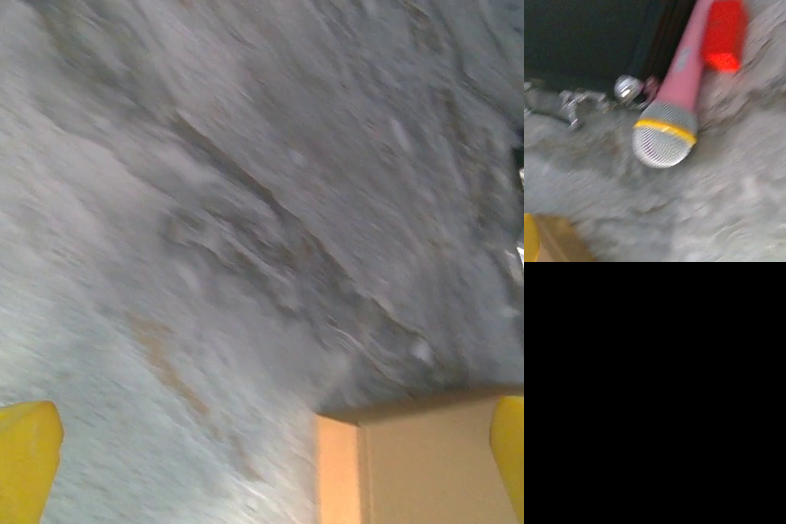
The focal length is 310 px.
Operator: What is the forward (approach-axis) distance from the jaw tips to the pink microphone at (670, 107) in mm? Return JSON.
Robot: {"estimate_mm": 162}
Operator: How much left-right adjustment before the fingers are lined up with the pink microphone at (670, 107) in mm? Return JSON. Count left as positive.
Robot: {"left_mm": 13}
